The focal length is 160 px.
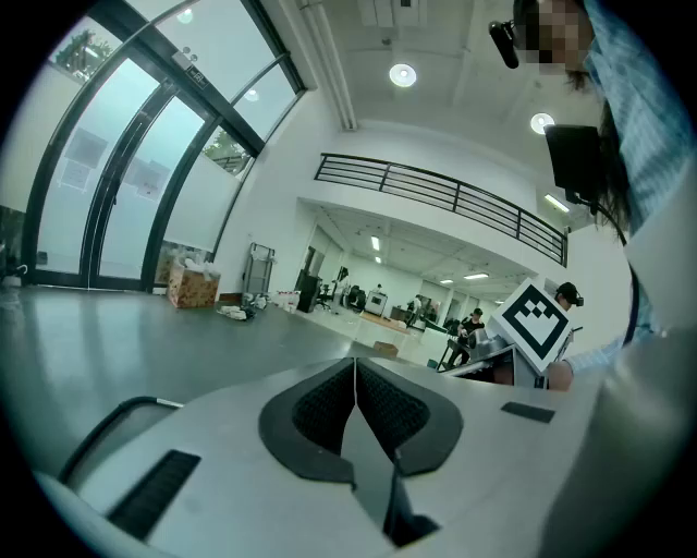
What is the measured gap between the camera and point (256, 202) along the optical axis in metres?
2.346

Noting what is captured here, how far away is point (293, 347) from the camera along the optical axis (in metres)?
1.888

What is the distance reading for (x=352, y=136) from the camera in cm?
331.1

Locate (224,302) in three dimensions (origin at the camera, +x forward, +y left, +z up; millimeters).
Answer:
(2277, 2026, -352)

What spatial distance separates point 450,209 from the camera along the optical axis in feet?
9.120

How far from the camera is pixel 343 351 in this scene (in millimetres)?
2271

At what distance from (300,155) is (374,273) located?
17.756ft

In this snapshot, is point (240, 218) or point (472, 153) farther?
point (472, 153)

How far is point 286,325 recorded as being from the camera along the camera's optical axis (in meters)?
2.495

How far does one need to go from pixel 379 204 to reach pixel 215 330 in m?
3.148

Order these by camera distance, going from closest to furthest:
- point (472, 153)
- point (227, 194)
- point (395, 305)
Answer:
point (227, 194) < point (472, 153) < point (395, 305)

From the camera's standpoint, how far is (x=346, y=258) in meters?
7.566

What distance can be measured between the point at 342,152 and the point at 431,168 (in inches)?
80.93

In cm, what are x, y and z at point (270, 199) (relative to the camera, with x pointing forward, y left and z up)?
(260.4, 142.5, 143.8)

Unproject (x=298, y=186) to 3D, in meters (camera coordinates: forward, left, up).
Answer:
(3.147, 1.097, 1.992)

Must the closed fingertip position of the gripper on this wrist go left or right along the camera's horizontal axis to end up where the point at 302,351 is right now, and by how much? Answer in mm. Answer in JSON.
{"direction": "left", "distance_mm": 591}

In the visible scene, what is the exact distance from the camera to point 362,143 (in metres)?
3.234

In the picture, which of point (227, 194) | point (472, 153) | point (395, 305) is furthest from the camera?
point (395, 305)

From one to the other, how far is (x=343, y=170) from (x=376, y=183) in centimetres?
80.7

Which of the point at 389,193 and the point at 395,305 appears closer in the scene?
the point at 389,193

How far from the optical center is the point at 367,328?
11.142 feet

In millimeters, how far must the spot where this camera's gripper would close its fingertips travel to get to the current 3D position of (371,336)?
3448

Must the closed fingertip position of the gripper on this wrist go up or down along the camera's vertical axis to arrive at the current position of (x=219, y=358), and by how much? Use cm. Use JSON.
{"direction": "down", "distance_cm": 61.1}

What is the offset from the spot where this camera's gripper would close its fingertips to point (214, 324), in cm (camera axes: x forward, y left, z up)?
(145.4, 159.3, -45.3)

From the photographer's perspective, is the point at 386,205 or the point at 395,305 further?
the point at 395,305

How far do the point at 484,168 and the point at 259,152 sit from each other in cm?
449.4

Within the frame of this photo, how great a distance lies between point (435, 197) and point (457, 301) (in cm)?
641.5
